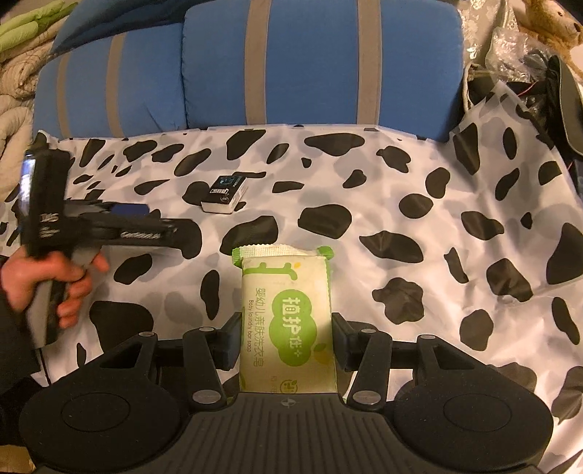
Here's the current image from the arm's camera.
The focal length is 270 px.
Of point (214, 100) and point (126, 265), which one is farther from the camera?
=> point (214, 100)
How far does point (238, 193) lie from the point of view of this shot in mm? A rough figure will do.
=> approximately 411 mm
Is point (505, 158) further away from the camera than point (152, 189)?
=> no
